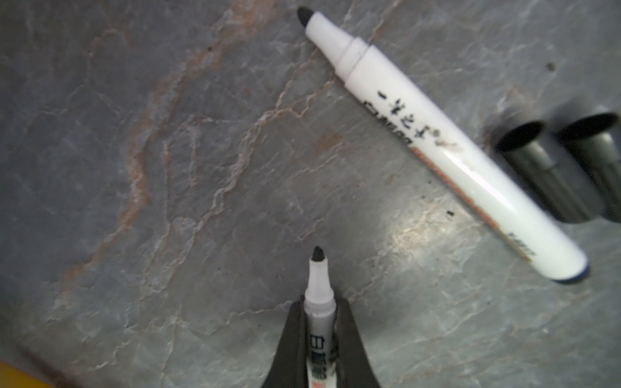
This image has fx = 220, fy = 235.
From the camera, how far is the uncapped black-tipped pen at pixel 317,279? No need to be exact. Looks like 8 centimetres.
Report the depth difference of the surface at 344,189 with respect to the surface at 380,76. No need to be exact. The surface at 344,189 is 2 centimetres farther back.
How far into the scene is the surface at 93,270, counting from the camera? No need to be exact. The surface at 93,270 sits about 10 centimetres away.
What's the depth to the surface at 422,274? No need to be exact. The surface at 422,274 sits about 9 centimetres away.
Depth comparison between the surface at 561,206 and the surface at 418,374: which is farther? Farther: the surface at 418,374
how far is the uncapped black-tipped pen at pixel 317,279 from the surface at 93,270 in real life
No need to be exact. roughly 11 centimetres
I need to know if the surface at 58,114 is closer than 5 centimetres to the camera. no
